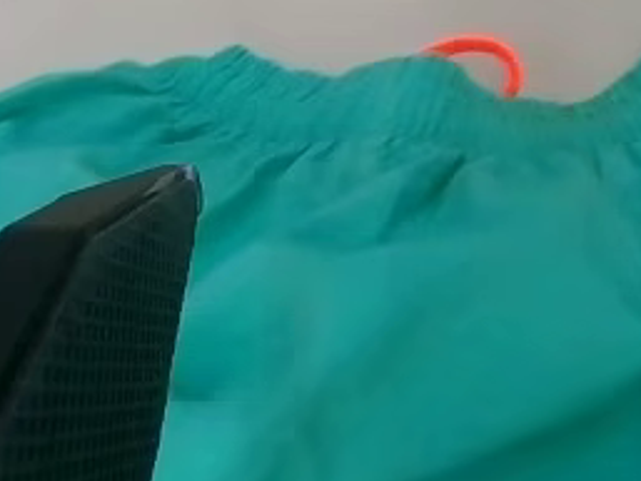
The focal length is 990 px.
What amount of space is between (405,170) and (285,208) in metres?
0.034

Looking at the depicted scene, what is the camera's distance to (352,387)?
212 mm

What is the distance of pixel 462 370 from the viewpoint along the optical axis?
0.691 ft

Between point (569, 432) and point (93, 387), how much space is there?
0.493 ft

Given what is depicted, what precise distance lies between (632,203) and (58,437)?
0.185 m

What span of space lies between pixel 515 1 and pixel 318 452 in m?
0.172

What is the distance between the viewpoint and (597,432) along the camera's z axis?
0.687 ft

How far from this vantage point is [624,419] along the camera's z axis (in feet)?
0.683

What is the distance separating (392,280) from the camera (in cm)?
21.6

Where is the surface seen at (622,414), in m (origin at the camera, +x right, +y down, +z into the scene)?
(0.064, 0.037, 0.208)

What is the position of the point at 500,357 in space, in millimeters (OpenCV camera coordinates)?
(38, 25, 209)

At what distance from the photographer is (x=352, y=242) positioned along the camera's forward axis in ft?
0.740

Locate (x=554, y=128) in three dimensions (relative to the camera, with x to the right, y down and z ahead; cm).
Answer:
(6.3, -3.0, 25.7)

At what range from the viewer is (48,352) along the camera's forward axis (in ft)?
0.238

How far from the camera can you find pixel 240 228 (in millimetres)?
263

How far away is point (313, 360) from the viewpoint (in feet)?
0.701
